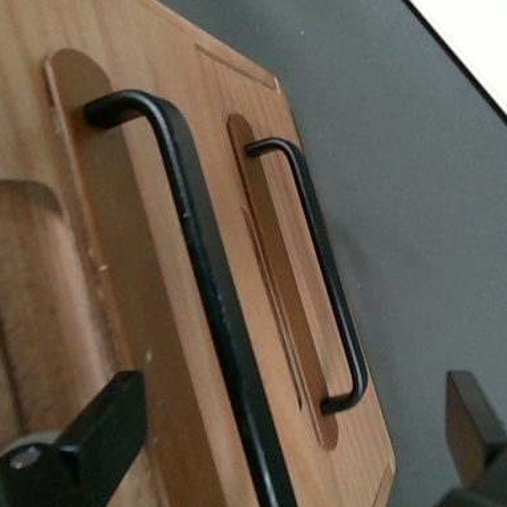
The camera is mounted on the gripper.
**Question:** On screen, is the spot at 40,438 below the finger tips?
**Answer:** yes

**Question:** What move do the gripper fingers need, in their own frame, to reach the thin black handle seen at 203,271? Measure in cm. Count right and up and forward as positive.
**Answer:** -2.9, +3.0, +1.6

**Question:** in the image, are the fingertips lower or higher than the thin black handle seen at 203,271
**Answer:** lower

